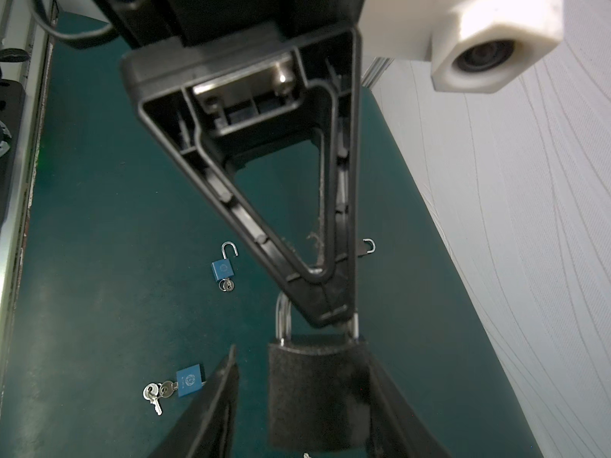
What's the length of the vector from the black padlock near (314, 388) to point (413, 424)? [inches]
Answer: 1.0 in
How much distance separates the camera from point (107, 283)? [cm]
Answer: 29.5 cm
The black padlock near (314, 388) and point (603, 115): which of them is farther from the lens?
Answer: Point (603, 115)
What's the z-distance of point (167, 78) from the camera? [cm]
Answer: 6.3 cm
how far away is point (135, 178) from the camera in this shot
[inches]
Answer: 14.1 in
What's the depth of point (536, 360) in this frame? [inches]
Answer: 19.5 in
